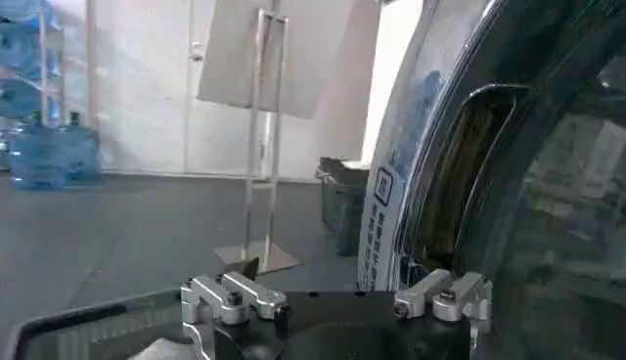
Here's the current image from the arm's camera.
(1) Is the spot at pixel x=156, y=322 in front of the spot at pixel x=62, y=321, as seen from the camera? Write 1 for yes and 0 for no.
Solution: 0
